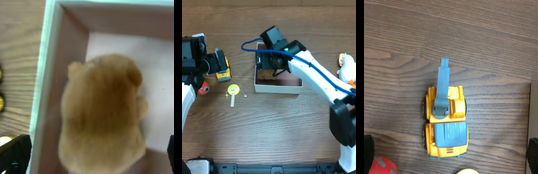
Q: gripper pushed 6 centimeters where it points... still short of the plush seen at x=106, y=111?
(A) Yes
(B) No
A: (B) No
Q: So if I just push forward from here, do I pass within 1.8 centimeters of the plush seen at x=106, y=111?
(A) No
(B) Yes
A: (B) Yes
